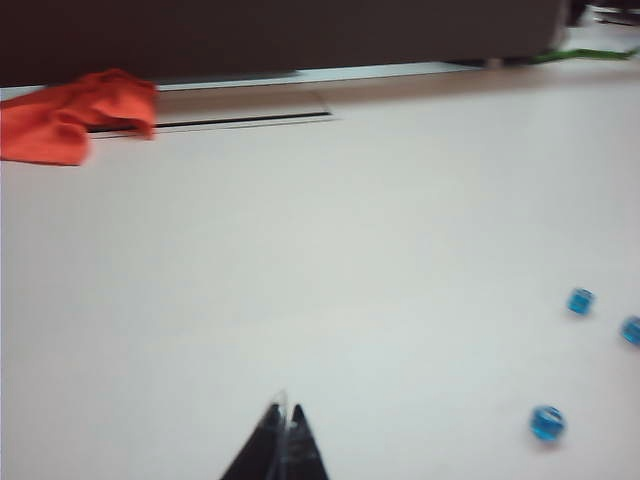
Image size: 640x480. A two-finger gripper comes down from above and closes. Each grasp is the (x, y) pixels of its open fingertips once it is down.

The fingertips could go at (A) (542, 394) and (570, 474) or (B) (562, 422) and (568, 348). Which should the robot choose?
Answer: A

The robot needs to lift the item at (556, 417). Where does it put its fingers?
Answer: [[508, 409], [580, 454]]

